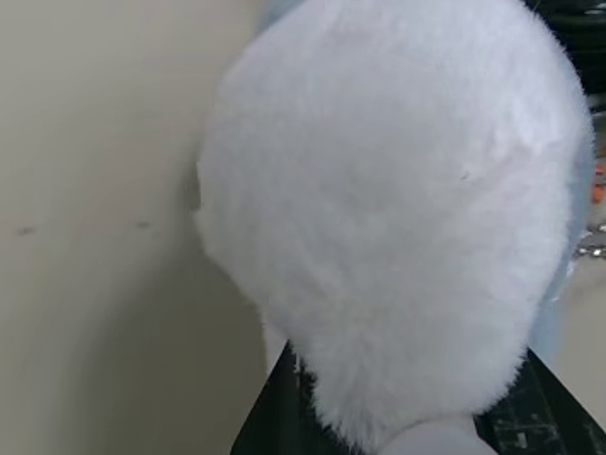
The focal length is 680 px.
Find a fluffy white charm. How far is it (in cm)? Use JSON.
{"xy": [397, 132], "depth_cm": 6.5}
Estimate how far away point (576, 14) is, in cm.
12.8
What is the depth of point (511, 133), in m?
0.065
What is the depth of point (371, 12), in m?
0.071
